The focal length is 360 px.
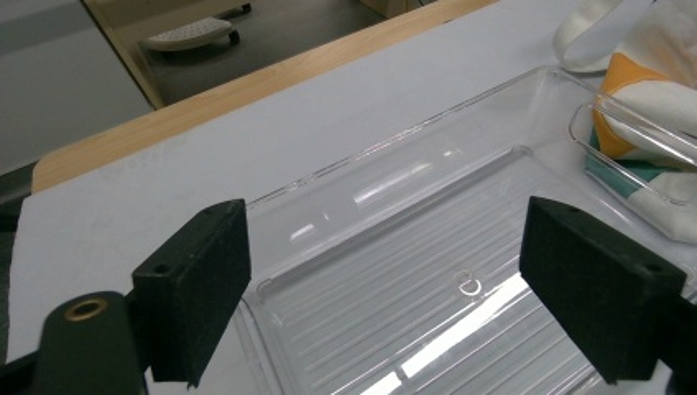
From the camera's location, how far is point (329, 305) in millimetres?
239

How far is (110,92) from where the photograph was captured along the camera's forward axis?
4.053 ft

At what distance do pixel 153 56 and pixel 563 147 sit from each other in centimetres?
198.4

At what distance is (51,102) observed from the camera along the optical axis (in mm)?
1167

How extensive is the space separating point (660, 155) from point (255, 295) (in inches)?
11.50

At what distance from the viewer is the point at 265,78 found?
45.7cm

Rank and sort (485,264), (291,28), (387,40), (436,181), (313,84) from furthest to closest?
(291,28) → (387,40) → (313,84) → (436,181) → (485,264)

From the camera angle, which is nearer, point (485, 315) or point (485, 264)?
point (485, 315)

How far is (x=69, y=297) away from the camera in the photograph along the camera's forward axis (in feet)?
0.876

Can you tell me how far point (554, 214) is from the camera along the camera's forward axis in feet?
0.282

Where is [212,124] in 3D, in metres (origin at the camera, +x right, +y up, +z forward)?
(-0.146, 0.078, 0.380)

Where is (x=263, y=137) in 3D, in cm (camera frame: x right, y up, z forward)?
(-8.5, 6.0, 35.8)

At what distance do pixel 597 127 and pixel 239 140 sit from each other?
12.09 inches

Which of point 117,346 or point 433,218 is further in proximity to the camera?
point 433,218

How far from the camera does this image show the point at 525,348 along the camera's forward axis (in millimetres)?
209

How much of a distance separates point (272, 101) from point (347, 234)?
0.659 ft

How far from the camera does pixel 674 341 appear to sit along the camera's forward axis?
0.061 metres
